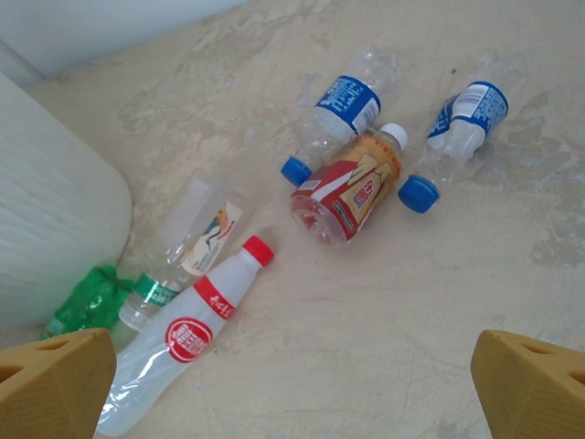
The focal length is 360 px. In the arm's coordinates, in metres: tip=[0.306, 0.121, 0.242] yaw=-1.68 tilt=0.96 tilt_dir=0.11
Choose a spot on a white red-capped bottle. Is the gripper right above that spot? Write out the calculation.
White red-capped bottle: at (187, 334)
Spot straight below the gripper: (377, 379)
Offset right in the picture ≈ -0.150 m
Offset up in the picture ≈ 0.034 m
Picture right, in the arm's axes = (cos(yaw), sin(yaw)) = (cos(-1.68), sin(-1.68)) = (-0.109, -0.994)
Picture up, in the arm's axes = (-sin(yaw), cos(yaw)) = (0.994, -0.109)
Move = offset right × picture right + offset up × picture up = -0.150 × (-0.109, -0.994) + 0.034 × (0.994, -0.109) = (0.050, 0.145) m
Goal = tip + move = (0.306, 0.121) + (0.050, 0.145) = (0.356, 0.266) m
Distance to move = √(0.050² + 0.145²) = 0.153 m
Lined up (within 0.02 m)? 0.153 ≥ 0.02, so no
